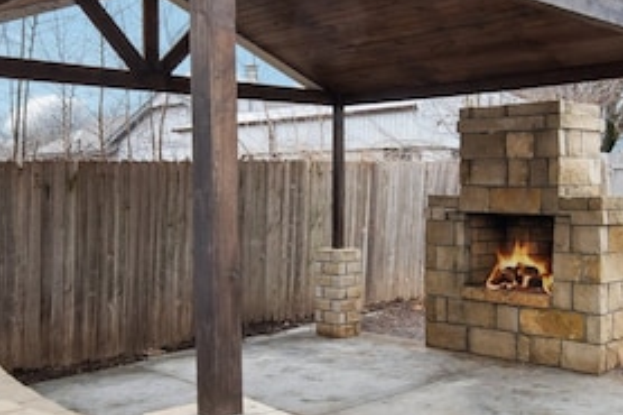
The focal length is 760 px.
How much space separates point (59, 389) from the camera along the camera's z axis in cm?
564

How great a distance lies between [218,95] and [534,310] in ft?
16.0

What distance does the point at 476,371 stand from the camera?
6.27 m

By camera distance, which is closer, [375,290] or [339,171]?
[339,171]

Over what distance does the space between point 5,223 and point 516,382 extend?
4132mm

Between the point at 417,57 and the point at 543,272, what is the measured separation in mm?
2194

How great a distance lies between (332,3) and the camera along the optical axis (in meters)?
5.60

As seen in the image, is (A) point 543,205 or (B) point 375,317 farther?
(B) point 375,317

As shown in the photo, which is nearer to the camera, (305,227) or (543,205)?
(543,205)

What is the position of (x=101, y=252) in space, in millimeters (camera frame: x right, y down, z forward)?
(-1780, 377, 6477)

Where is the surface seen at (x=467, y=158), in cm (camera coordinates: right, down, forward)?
(140, -45, 688)

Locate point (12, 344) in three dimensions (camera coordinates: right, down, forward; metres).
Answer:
(-2.34, 1.07, 5.99)

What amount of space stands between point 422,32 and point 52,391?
12.7ft

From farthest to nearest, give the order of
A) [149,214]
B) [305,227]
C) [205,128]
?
[305,227] > [149,214] > [205,128]

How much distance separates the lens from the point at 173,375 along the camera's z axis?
236 inches

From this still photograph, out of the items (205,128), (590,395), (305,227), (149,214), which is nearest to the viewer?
(205,128)

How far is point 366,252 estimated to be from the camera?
922 cm

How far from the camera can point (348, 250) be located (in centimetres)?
744

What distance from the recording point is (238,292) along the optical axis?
2336 mm

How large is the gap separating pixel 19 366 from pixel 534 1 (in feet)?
15.7

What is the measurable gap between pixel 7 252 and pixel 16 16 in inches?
70.9

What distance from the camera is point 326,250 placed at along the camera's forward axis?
746 cm

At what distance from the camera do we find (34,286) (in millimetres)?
6082
